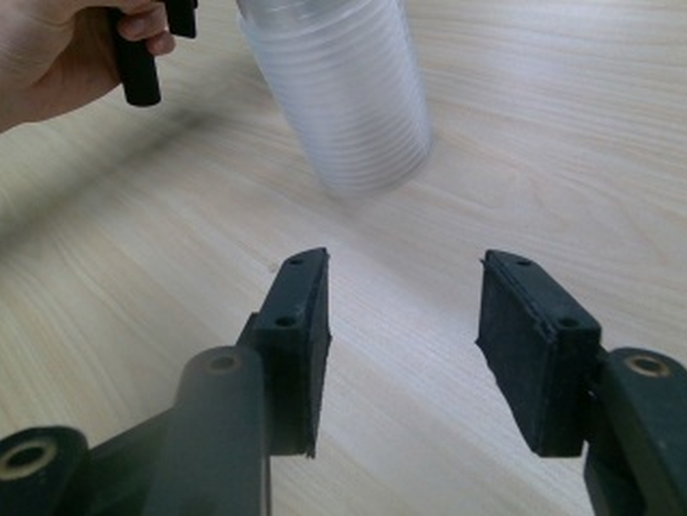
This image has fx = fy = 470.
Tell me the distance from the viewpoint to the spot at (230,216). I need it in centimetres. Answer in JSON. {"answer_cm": 27.5}
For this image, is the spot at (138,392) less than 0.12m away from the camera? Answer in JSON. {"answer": false}
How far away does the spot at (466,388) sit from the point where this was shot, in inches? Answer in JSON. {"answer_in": 6.7}
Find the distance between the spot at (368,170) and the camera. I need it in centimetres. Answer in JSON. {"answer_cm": 23.4}
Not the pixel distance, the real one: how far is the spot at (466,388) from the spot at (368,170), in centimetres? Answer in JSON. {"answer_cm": 11.6}
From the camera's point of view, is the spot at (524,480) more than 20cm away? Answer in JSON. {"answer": false}
